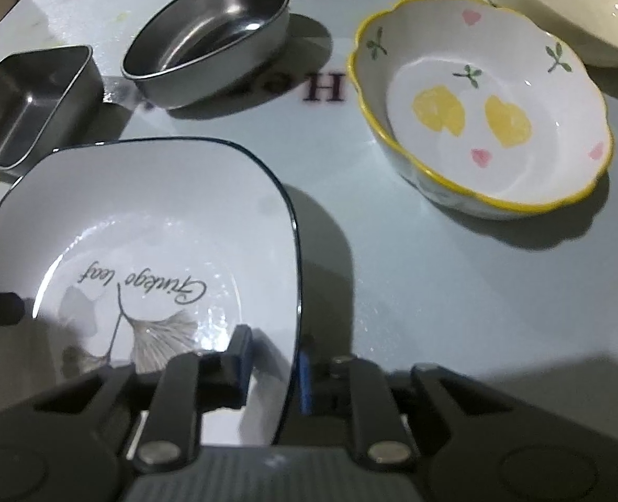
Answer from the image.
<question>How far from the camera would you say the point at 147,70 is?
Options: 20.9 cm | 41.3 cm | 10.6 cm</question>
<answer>20.9 cm</answer>
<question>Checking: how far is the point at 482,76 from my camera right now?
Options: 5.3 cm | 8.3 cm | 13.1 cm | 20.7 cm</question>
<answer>20.7 cm</answer>
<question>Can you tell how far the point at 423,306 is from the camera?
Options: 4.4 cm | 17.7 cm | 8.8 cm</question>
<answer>17.7 cm</answer>
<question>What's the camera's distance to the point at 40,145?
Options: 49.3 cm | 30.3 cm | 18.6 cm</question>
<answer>18.6 cm</answer>
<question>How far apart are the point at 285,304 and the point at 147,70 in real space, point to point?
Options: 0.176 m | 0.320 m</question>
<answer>0.176 m</answer>
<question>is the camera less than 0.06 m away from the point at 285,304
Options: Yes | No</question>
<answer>No</answer>
